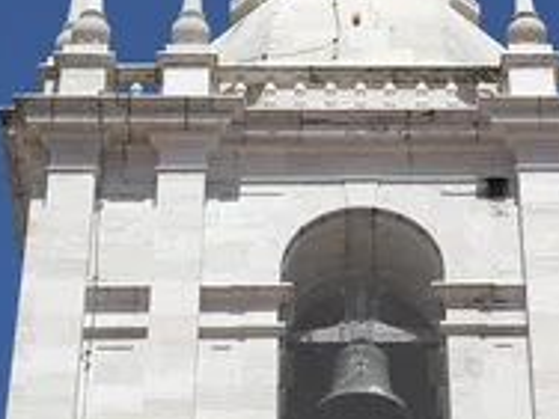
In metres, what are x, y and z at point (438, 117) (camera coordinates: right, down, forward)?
(1.69, -0.98, 27.45)

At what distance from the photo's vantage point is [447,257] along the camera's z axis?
26276 millimetres

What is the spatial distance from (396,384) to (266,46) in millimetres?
5290

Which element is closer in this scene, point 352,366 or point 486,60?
point 352,366

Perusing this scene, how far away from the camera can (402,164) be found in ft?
89.8

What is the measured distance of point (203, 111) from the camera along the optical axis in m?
27.2

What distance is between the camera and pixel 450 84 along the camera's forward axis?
93.9 ft

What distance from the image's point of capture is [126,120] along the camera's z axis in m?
27.2

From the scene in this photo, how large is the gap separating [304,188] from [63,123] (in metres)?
2.61

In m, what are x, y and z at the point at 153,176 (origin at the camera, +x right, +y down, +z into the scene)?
(-1.32, -0.34, 27.03)

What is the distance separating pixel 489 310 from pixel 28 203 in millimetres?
5437

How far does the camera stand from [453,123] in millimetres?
27433

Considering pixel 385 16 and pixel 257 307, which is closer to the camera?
pixel 257 307

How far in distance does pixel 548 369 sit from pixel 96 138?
5.54 metres

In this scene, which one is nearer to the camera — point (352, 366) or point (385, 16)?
point (352, 366)

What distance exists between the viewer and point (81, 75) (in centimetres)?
2806

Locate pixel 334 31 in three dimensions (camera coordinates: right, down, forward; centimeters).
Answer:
(65, -211, 3053)

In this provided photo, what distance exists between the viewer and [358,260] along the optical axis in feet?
89.7

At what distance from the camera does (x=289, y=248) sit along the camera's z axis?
26524mm

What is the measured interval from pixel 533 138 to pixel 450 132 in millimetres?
892

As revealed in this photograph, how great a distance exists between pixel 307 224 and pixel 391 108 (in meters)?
1.84
